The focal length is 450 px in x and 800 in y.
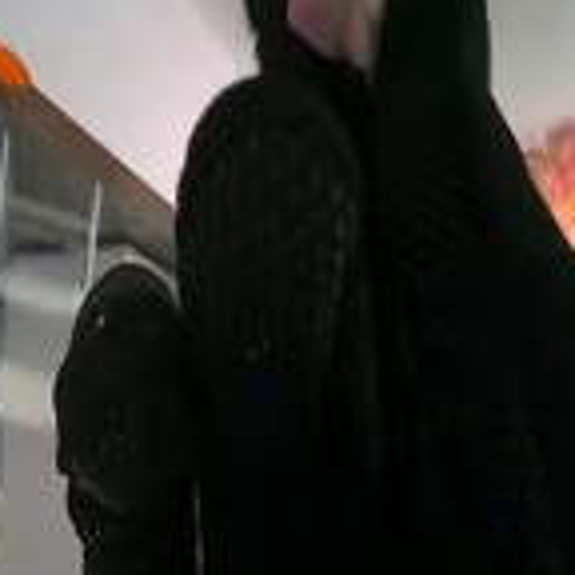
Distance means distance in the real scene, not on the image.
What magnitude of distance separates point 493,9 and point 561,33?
0.80 inches

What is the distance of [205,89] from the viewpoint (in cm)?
16.1

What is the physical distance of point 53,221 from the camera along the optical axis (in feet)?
8.427

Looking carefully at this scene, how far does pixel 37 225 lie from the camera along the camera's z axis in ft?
8.498

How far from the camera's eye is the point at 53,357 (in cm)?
239.3

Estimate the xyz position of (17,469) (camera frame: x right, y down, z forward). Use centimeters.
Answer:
(-169.1, 64.3, 282.5)

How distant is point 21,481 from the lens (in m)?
2.812

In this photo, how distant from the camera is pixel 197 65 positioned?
15.3 cm

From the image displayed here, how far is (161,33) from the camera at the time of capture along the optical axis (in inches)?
5.66

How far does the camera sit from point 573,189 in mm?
158

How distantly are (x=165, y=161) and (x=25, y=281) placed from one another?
2629 mm

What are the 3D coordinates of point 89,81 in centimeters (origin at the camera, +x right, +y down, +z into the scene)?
(-7.0, -4.1, 16.5)

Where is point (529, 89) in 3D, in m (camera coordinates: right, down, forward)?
(0.075, -0.034, 0.139)

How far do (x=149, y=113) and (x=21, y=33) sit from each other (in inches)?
1.70

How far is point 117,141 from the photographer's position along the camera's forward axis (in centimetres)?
19.3
